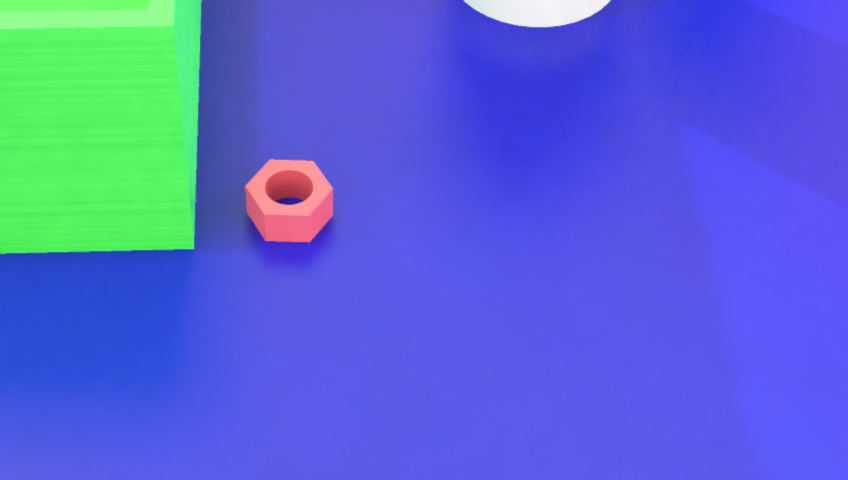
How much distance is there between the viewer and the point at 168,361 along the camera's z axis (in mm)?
461

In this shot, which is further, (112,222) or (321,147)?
(321,147)

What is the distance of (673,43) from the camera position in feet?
1.778

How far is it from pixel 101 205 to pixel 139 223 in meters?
0.011

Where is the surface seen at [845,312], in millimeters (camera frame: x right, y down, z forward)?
(105, 18, 477)

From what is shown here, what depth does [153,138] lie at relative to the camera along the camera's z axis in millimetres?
455

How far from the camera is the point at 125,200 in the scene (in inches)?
18.52

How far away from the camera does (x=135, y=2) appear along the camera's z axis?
543 millimetres

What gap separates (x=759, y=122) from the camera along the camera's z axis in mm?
522

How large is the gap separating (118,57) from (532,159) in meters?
0.125

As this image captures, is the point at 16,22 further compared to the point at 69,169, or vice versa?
the point at 69,169

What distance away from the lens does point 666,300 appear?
478mm

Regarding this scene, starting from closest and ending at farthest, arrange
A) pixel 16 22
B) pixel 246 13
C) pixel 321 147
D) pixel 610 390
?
pixel 16 22 < pixel 610 390 < pixel 321 147 < pixel 246 13

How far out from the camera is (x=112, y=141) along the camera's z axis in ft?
1.493

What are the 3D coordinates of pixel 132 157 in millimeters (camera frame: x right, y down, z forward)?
(-70, -20, 459)

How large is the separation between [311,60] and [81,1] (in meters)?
0.069
